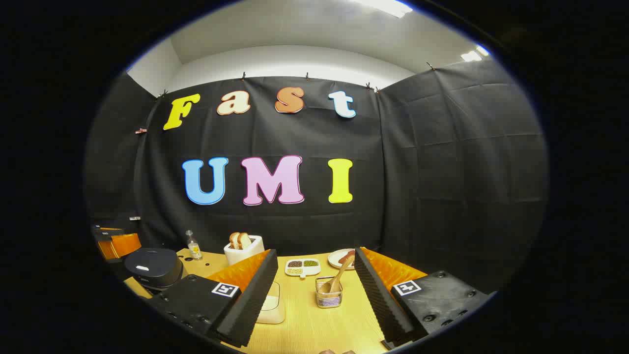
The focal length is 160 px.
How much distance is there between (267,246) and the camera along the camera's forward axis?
0.84 m

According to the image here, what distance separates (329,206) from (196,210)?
846 millimetres

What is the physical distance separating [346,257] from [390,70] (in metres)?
2.26

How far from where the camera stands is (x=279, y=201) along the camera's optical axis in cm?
89.1

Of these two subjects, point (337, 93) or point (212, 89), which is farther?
point (337, 93)

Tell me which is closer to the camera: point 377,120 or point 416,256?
point 416,256

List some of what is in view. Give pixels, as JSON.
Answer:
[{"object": "wire chopstick holder", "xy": [328, 297]}]

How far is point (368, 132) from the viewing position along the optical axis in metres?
1.17

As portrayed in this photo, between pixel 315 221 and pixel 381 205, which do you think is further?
pixel 381 205

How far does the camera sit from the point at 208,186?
767mm

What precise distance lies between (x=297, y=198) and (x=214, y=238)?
2.003ft

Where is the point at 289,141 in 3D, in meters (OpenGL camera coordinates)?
(-0.167, 0.279, -0.945)

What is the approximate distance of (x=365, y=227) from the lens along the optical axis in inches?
41.44

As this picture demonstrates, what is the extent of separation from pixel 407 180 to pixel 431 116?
60.7 cm

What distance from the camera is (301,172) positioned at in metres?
0.95

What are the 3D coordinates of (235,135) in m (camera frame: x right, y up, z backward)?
(-0.496, 0.316, -0.838)

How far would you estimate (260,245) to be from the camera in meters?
0.66

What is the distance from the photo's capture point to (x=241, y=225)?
81.4 centimetres
